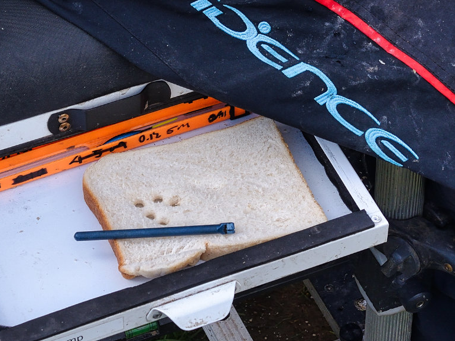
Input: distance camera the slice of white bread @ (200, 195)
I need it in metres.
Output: about 0.753 metres
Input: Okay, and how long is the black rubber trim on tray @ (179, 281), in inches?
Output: about 9.6 inches
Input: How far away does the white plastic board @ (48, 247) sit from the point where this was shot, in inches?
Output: about 28.5 inches
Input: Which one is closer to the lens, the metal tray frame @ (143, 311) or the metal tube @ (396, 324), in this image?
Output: the metal tray frame
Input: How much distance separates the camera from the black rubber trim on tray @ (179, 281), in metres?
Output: about 0.685 metres
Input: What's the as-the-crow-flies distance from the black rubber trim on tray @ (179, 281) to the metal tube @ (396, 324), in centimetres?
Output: about 24.2 centimetres
